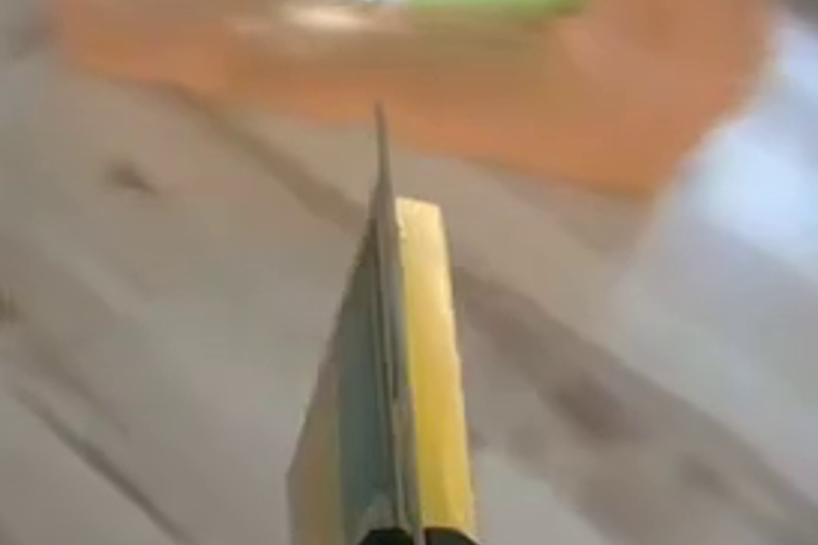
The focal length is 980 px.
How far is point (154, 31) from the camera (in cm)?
33.9
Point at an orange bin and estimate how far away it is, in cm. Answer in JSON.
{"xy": [579, 97], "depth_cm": 32.9}
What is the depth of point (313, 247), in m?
0.340
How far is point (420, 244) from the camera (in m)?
0.130
